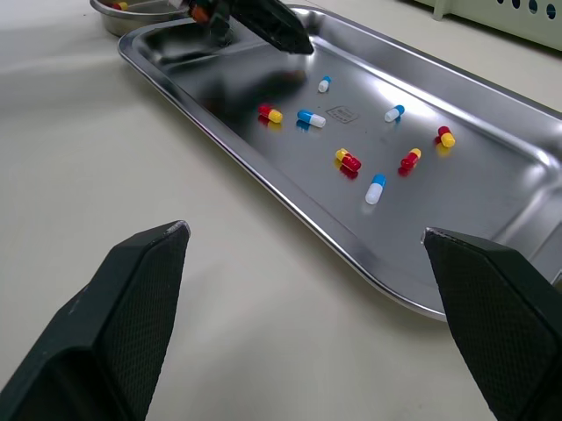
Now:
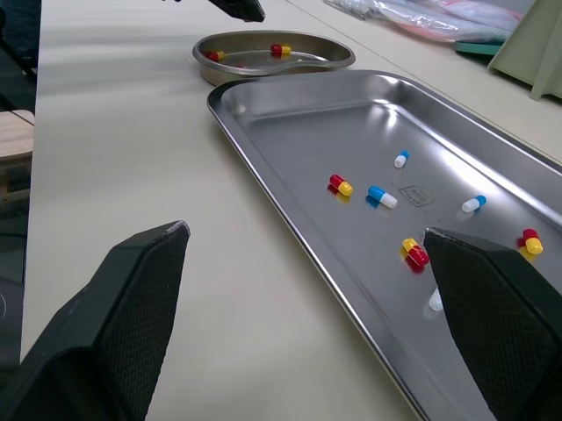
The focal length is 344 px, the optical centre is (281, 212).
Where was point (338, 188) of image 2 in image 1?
[268, 116]
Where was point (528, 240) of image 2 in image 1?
[442, 136]
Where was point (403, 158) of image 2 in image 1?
[326, 82]
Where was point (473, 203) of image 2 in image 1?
[394, 112]
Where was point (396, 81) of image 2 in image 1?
[307, 12]
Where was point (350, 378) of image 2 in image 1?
[307, 270]
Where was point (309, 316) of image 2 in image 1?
[261, 228]
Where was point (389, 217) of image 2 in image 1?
[320, 135]
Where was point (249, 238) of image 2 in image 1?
[191, 173]
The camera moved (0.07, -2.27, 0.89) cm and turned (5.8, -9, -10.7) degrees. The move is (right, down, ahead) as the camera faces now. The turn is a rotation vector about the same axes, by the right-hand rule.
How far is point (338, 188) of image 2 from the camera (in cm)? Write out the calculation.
In image 1: (268, 116)
Lens distortion: small
With the camera's turn undone = (268, 116) rotated by (-5.8, 9, 10.7) degrees = (336, 156)
Disparity in y = 156 - 188 = -32 px
Pixels from centre = 156 - 212 = -56 px
Depth = (focal length * move down - pixels from centre * move ahead) / disparity = (344 * (-2.27) - (-56) * 0.89) / (-32) = (-780.88 - (-49.84)) / (-32) = -731.04 / (-32) = 22.8 cm
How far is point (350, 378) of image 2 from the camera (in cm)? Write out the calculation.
In image 1: (307, 270)
Lens distortion: small
With the camera's turn undone = (307, 270) rotated by (-5.8, 9, 10.7) degrees = (348, 317)
Disparity in y = 317 - 378 = -61 px
Pixels from centre = 317 - 212 = 105 px
Depth = (focal length * move down - pixels from centre * move ahead) / disparity = (344 * (-2.27) - 105 * 0.89) / (-61) = (-780.88 - 93.45) / (-61) = -874.33 / (-61) = 14.3 cm
